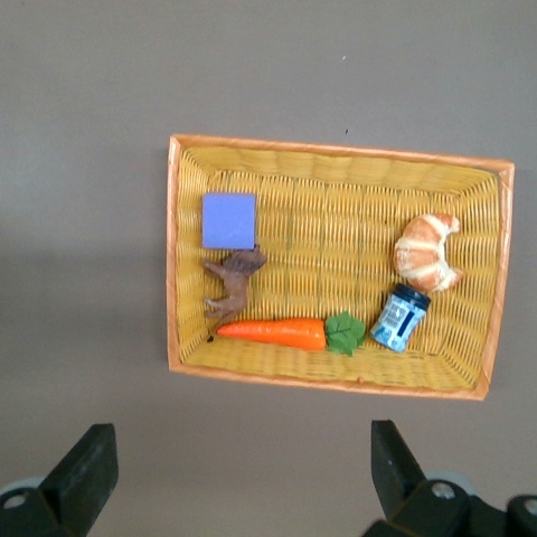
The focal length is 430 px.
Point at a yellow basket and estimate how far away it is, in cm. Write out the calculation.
Pixel: (335, 206)
Endpoints: (167, 255), (505, 280)
Span in pixels = √((505 - 167)² + (280 - 255)²) = 339 px
Actual span ≈ 39.6 cm
Distance = focal length × actual span / span in pixels = 430 × 39.6 / 339 = 50.2 cm
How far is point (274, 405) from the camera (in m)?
0.59
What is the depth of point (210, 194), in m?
0.49
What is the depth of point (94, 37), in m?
0.54
